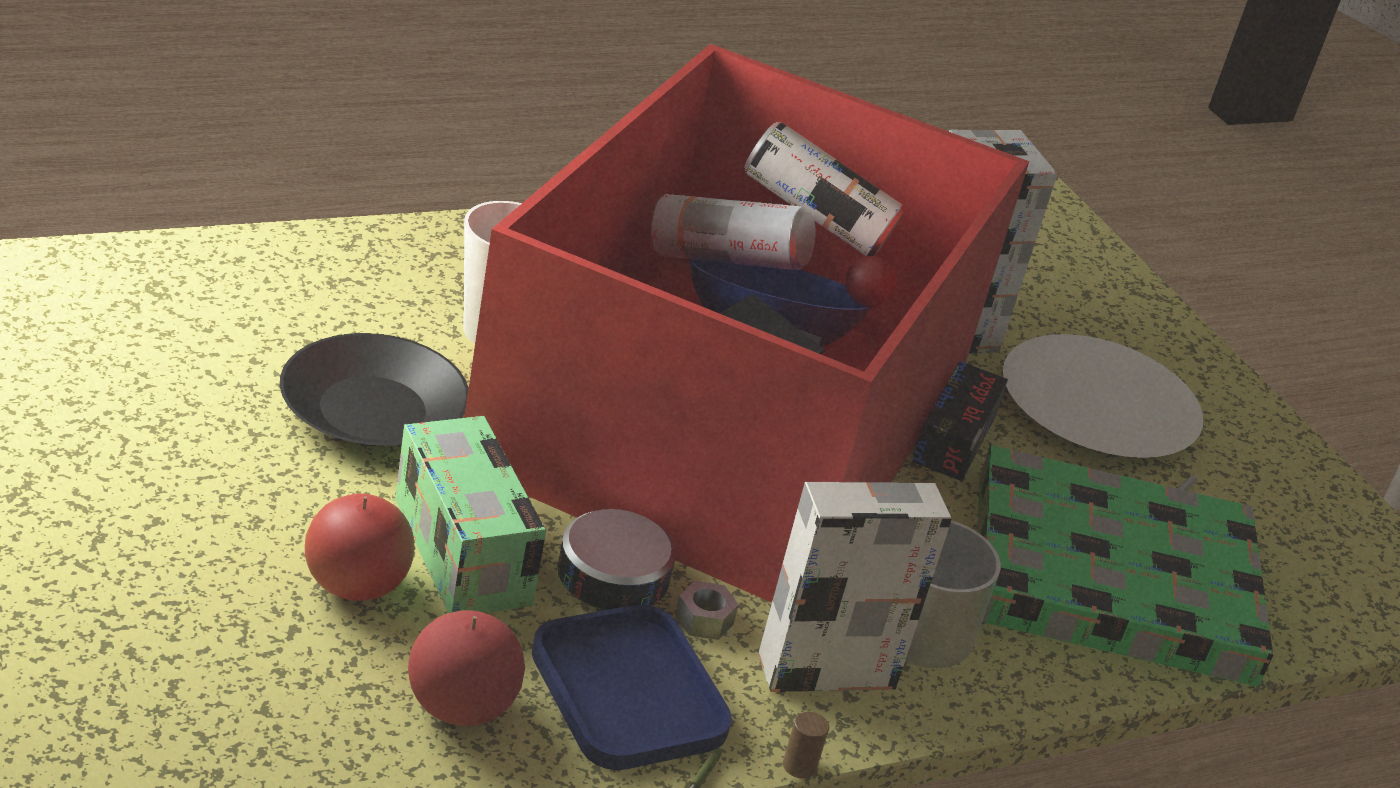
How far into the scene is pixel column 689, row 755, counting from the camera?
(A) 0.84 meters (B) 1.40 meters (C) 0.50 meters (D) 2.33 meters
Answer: B
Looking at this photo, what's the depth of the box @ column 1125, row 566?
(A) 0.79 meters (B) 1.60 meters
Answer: B
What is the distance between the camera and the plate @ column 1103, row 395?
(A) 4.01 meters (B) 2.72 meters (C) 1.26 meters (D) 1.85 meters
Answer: D
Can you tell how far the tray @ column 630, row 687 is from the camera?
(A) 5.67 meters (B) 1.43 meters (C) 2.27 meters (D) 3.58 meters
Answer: B
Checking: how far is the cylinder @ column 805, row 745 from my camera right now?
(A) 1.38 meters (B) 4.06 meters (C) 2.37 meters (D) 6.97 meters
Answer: A
